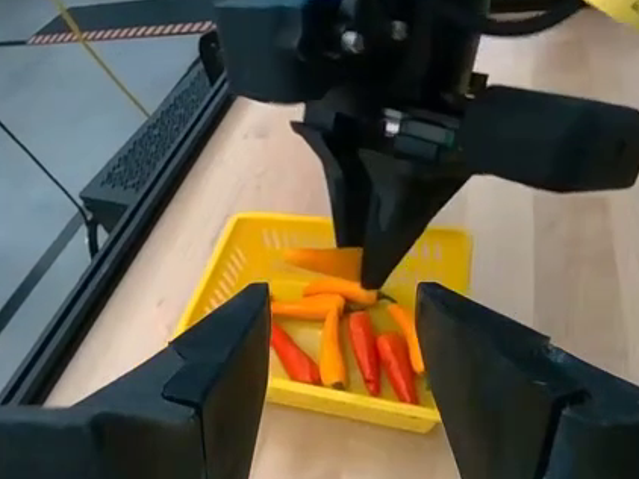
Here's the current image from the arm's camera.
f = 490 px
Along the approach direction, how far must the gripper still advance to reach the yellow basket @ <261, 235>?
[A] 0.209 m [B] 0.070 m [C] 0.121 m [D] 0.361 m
A
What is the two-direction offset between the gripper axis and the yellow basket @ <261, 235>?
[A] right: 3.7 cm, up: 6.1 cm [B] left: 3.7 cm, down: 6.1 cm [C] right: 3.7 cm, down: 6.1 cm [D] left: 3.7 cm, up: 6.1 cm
B
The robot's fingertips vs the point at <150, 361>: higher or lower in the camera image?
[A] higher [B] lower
A
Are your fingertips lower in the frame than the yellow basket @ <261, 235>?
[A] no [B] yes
B
